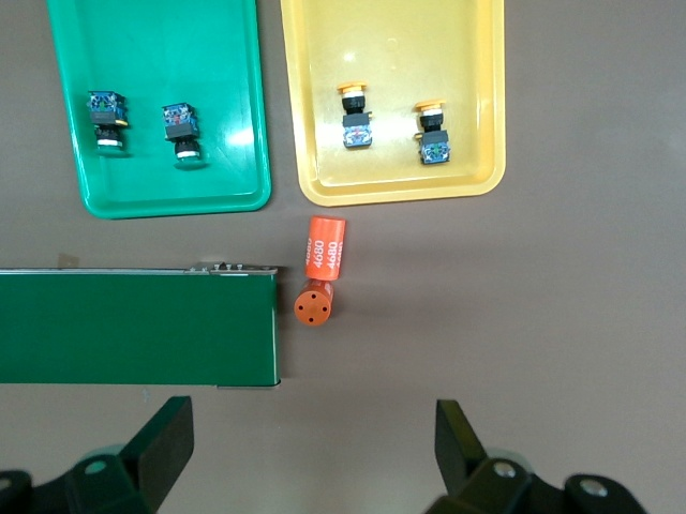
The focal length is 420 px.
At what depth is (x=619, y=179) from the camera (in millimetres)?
553

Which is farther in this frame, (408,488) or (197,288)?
(408,488)

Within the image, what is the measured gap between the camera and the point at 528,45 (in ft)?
1.714

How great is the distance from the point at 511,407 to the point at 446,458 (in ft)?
1.823

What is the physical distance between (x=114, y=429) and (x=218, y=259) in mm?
321

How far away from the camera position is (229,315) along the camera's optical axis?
527 millimetres

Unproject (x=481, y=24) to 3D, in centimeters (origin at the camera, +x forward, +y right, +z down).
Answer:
(51.0, 16.9, -29.2)

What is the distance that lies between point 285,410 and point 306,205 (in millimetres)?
310

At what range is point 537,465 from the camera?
63.6 cm

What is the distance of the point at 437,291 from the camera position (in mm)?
586

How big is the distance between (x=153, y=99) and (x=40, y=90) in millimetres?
150

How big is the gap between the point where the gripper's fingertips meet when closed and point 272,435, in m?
0.524

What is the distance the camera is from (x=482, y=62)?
1.707 feet

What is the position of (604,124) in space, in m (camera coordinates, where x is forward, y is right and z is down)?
(0.540, 0.340, -0.176)

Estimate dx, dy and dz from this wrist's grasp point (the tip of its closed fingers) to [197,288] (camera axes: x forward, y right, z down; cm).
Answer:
(35.6, -17.5, -2.2)

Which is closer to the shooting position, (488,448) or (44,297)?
(44,297)

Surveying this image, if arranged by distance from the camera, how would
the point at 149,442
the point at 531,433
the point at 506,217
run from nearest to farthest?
the point at 149,442, the point at 506,217, the point at 531,433

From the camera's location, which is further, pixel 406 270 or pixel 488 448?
pixel 488 448

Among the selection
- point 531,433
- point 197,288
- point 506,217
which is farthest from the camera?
point 531,433

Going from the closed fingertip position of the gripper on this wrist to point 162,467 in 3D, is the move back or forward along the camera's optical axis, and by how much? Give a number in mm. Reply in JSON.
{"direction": "back", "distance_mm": 39}

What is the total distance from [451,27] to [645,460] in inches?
27.41

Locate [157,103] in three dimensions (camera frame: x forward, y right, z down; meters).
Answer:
(0.546, -0.250, -0.206)

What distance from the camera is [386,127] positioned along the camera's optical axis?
0.546 metres

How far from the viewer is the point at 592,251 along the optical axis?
572 mm

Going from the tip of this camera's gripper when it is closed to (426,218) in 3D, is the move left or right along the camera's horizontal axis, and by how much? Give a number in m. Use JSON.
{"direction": "right", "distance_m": 0.121}

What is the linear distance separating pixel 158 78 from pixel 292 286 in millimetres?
327

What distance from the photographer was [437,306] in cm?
59.0
